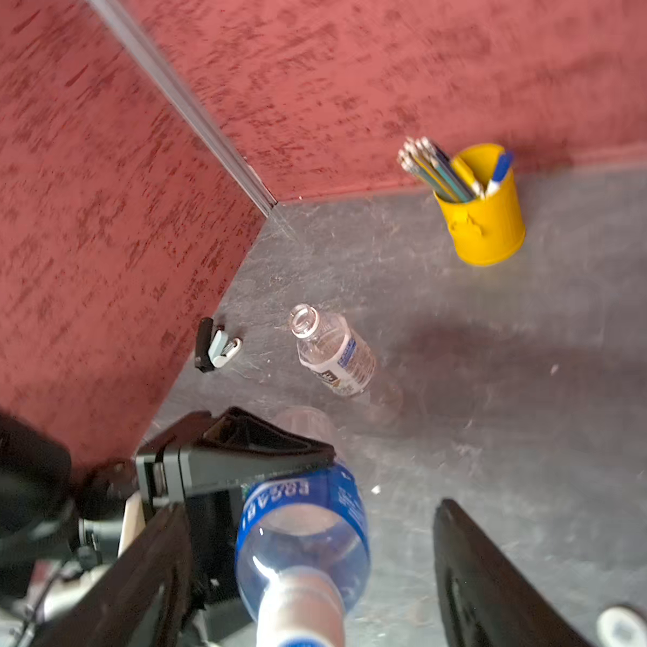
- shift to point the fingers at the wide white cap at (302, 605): left: 2 mm, down: 47 mm
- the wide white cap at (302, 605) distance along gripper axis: 6 mm
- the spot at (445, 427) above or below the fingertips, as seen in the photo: above
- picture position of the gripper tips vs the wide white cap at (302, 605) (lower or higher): higher
